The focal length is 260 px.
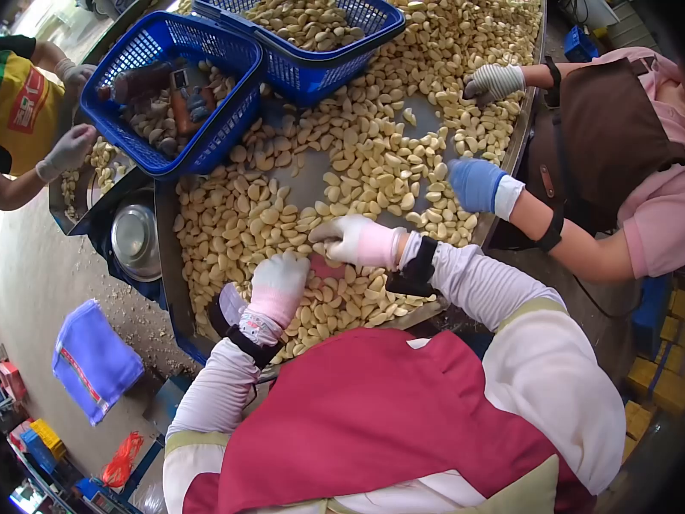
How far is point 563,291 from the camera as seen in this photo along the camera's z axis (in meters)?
1.488

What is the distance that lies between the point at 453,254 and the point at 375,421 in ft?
0.766

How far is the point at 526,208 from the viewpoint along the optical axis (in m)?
0.304

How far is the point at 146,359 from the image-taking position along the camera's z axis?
46.82 inches

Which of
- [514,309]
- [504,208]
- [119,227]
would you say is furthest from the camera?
[119,227]

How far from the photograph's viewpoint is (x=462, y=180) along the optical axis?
0.366 m

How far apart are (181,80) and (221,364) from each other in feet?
1.621

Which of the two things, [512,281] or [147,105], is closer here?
[512,281]

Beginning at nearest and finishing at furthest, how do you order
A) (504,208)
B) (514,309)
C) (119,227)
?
1. (514,309)
2. (504,208)
3. (119,227)

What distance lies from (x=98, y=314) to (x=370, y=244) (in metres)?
1.504

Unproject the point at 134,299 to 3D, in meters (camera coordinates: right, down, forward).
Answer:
(-1.201, 0.250, 1.155)

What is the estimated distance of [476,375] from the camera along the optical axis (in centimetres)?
16.2

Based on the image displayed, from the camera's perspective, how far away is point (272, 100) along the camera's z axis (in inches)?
16.85

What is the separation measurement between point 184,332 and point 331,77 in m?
0.525

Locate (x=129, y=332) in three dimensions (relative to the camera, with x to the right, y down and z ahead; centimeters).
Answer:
(-130.5, 47.7, 117.1)

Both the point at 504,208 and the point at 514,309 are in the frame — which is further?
the point at 504,208

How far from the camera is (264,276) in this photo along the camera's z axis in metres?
0.386

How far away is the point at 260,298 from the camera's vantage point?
0.374 meters

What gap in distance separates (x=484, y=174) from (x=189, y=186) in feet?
1.710

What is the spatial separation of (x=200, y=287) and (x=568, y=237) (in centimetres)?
63.8

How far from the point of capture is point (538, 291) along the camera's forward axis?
0.859 ft

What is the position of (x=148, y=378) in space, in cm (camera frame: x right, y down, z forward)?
(-122.7, 78.9, 119.5)

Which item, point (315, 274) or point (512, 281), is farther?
point (315, 274)
